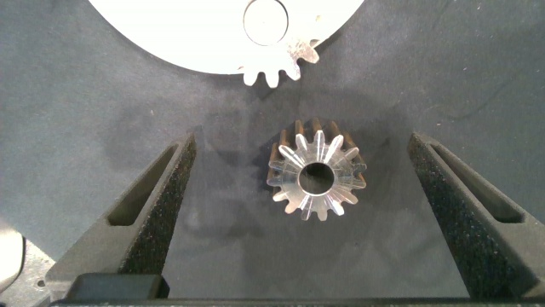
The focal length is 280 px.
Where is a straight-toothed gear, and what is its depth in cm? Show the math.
Position in the image: (315, 177)
Edge pixels: (269, 167), (361, 171)
Size in pixels = √((361 - 269)² + (171 - 167)²) = 92 px
Actual size ≈ 3.9 cm
Distance = focal length × actual size / size in pixels = 280 × 3.9 / 92 = 11.9 cm
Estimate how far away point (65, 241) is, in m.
0.167
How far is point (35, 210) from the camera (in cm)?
16.1
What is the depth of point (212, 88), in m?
0.131
